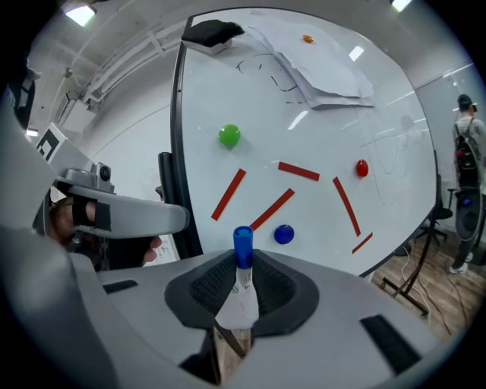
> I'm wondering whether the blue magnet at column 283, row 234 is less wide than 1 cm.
nope
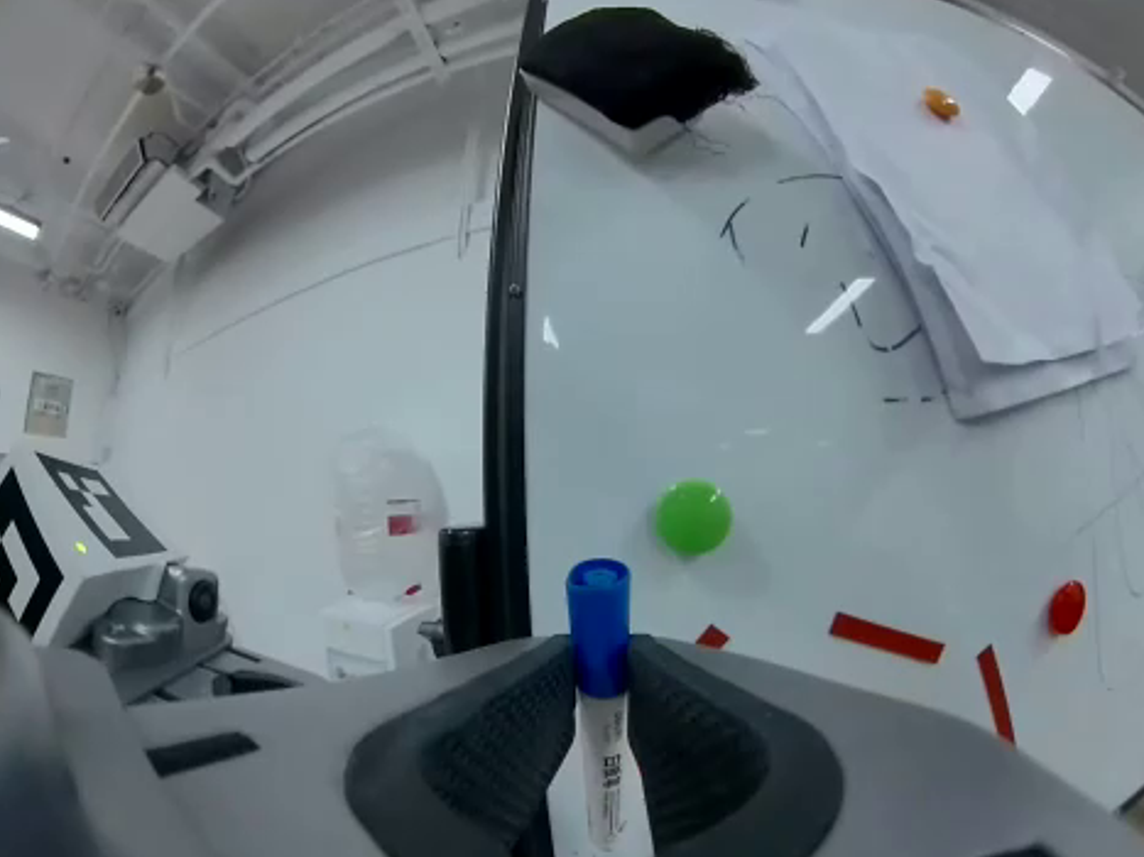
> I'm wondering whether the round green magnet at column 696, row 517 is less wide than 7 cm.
yep
